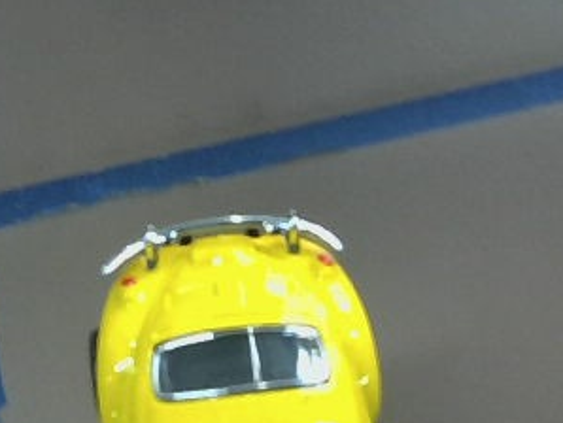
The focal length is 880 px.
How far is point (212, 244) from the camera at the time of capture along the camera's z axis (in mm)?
150

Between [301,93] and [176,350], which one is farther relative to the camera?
[301,93]

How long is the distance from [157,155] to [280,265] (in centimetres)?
10.9

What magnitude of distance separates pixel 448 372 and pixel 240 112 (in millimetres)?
94

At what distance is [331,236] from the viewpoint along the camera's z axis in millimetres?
234

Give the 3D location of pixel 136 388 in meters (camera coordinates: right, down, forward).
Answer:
(-0.023, 0.028, 0.136)

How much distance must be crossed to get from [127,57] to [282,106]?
0.046 m

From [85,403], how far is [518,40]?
160mm

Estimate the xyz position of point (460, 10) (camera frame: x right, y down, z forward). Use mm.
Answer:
(50, -57, 261)

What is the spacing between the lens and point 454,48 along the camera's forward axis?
0.259 m

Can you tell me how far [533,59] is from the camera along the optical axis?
261mm

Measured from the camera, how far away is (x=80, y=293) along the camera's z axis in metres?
0.241

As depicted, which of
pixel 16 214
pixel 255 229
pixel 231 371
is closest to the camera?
pixel 231 371

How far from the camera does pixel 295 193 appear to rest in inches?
9.84

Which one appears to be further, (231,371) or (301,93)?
(301,93)

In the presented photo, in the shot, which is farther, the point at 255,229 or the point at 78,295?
the point at 78,295

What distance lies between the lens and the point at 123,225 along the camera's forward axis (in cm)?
24.4

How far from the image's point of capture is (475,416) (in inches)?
9.82

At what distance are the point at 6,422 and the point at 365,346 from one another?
0.427ft

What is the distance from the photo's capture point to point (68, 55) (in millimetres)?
247

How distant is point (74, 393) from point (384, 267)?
0.094 metres

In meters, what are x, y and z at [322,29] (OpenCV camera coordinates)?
(0.011, -0.052, 0.256)

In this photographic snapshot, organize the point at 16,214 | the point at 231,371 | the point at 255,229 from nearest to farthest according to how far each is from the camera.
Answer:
the point at 231,371
the point at 255,229
the point at 16,214
